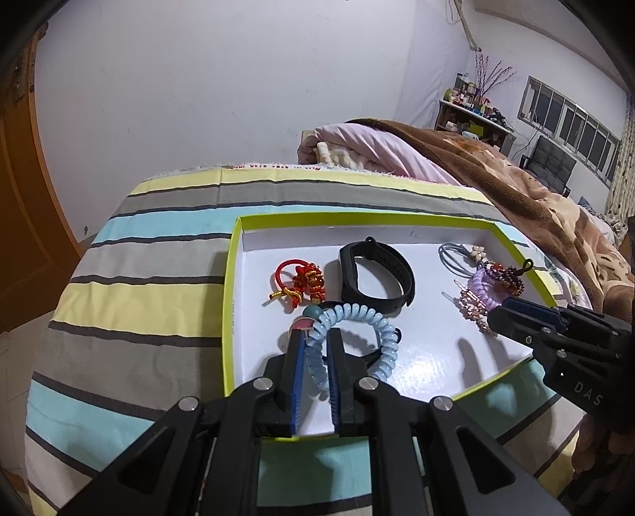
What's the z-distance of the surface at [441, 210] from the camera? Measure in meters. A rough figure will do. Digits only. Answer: 0.28
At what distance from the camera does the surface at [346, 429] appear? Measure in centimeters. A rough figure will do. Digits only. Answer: 6
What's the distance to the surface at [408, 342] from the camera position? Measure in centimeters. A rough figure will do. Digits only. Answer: 15
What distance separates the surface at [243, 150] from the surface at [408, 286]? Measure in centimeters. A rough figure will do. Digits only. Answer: 116
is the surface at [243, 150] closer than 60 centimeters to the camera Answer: no
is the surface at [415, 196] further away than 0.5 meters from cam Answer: no
